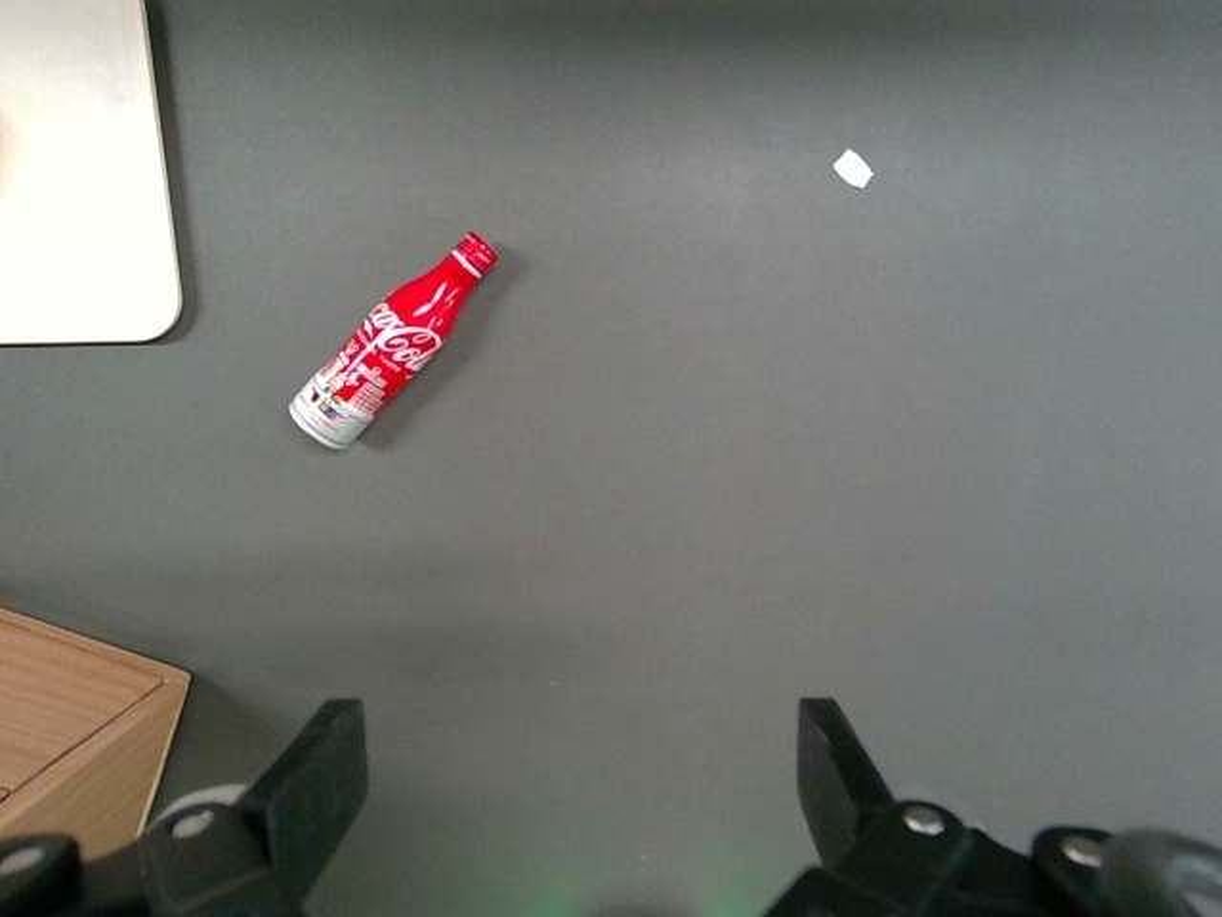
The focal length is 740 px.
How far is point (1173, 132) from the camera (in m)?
0.555
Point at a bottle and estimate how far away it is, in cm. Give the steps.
Location: (405, 329)
Opposite edges: (309, 435), (486, 242)
Apparent span = sqrt((486 - 309)**2 + (435 - 242)**2) = 262 px
Actual span ~ 19.1 cm
Depth = focal length * actual span / apparent span = 740 * 19.1 / 262 = 53.9 cm
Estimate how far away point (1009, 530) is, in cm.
60.4
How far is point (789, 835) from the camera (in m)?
0.643
